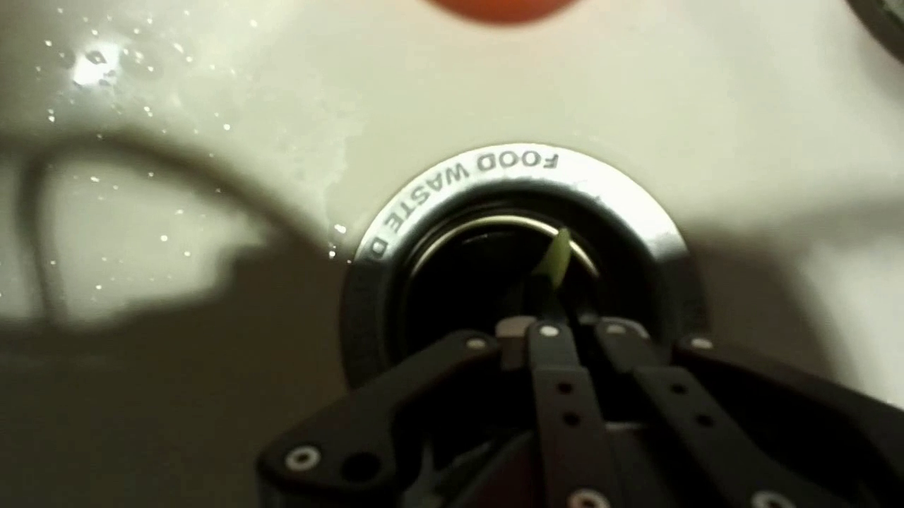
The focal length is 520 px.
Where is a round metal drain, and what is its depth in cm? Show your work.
Location: (462, 230)
Edge pixels: (348, 274), (681, 239)
Span in pixels = √((681 - 348)² + (274 - 239)²) = 335 px
Physical span ≈ 10.4 cm
Depth = focal length × physical span / span in pixels = 520 × 10.4 / 335 = 16.1 cm
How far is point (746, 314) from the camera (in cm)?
16.2
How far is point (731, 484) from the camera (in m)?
0.07
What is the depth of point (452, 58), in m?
0.16
